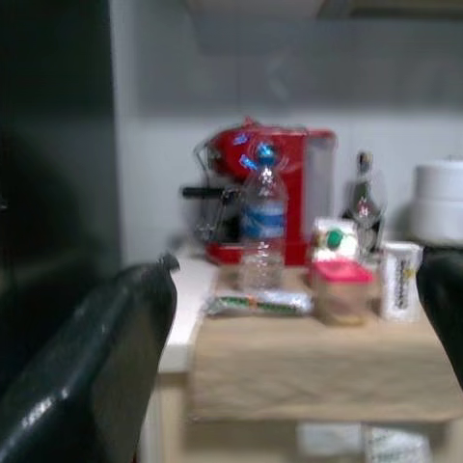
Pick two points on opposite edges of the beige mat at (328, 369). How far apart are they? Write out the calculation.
Actual size ≈ 10.2 cm
Endpoints: (328, 327), (328, 420)
Apparent size = 420 - 327 = 93 px
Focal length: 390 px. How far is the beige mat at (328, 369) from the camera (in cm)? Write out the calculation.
Distance from the camera = focal length × actual size / apparent size = 390 × 10.2 / 93 = 42.8 cm
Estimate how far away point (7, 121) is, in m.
0.449
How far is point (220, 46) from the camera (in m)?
0.914
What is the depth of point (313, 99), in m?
0.952
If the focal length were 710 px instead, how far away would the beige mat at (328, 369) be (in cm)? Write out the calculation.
Distance from the camera = focal length × actual size / apparent size = 710 × 10.2 / 93 = 77.9 cm
